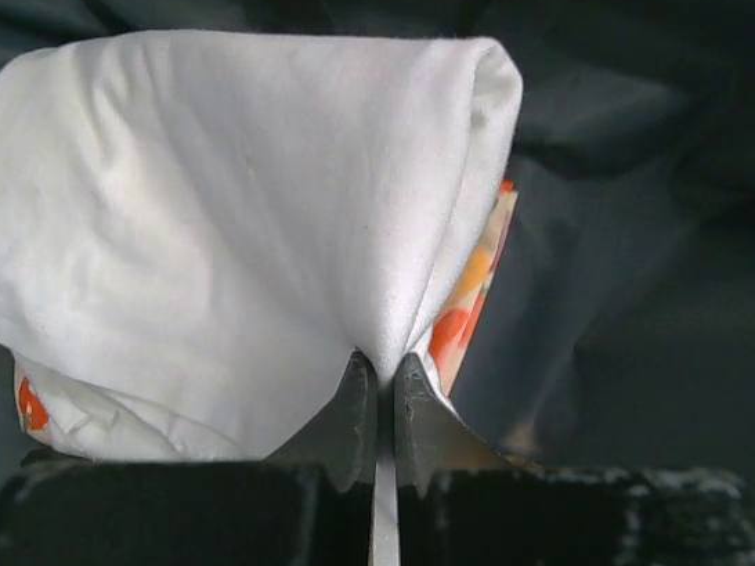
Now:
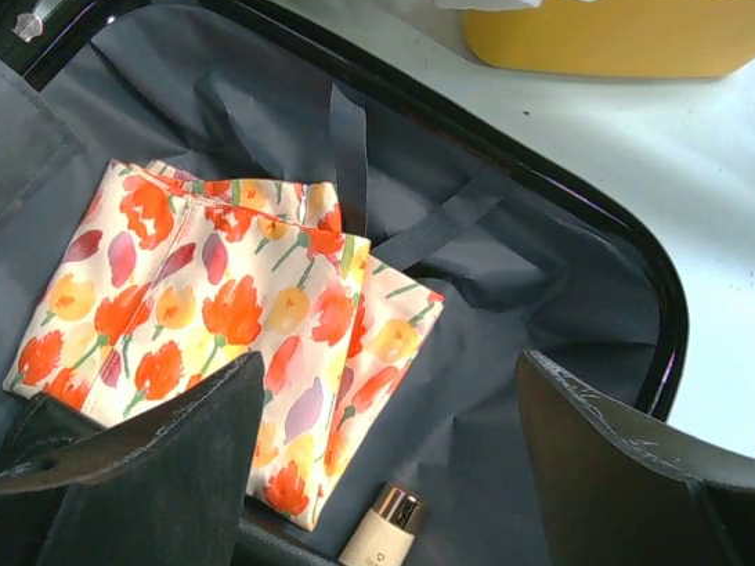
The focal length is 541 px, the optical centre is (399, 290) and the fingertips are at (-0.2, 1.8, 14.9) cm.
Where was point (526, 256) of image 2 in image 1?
[647, 75]
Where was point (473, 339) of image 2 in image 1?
[580, 226]
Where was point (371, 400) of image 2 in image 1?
[443, 363]
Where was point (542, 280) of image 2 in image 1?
[685, 106]
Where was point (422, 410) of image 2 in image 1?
[524, 349]
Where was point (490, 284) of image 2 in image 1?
[588, 141]
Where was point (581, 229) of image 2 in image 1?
out of view
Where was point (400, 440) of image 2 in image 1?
[501, 404]
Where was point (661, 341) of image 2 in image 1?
out of view
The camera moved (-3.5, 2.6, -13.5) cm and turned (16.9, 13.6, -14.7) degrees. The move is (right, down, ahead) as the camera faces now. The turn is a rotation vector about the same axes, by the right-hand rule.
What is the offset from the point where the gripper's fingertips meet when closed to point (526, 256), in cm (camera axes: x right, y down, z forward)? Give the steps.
In image 1: (647, 75)
Lens distortion: small
Without the rotation = (647, 75) rotated by (-16.9, -13.6, 14.7) degrees = (517, 298)
Shift in y = 298 - 256 = 42 px
Pixels from centre = 298 - 290 = 8 px
Depth = (focal length * move down - pixels from centre * move ahead) / shift = (541 * 2.6 - 8 * (-13.5)) / 42 = (1406.6 - (-108)) / 42 = 1514.6 / 42 = 36.1 cm
Right of the camera = (x - centre x) * depth / focal length = (526 - 399) * 36.1 / 541 = 8.5 cm
Down from the camera = (y - centre y) * depth / focal length = (256 - 290) * 36.1 / 541 = -2.3 cm
From the fingertips = (right, down, depth) - fingertips = (8.5, -2.3, 36.1) - (-0.2, 1.8, 14.9) = (8.7, -4.1, 21.2) cm
Would closing now pinch that exact spot? no
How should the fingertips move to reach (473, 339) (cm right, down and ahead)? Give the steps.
In image 1: (580, 226)
Lens distortion: small
Without the rotation = (580, 226) rotated by (-16.9, -13.6, 14.7) degrees = (437, 416)
Shift in y = 416 - 339 = 77 px
Pixels from centre = 416 - 290 = 126 px
Depth = (focal length * move down - pixels from centre * move ahead) / shift = (541 * 2.6 - 126 * (-13.5)) / 77 = (1406.6 - (-1701)) / 77 = 3107.6 / 77 = 40.4 cm
Right of the camera = (x - centre x) * depth / focal length = (473 - 399) * 40.4 / 541 = 5.5 cm
Down from the camera = (y - centre y) * depth / focal length = (339 - 290) * 40.4 / 541 = 3.7 cm
From the fingertips = (right, down, depth) - fingertips = (5.5, 3.7, 40.4) - (-0.2, 1.8, 14.9) = (5.7, 1.9, 25.5) cm
Would closing now pinch that exact spot? no
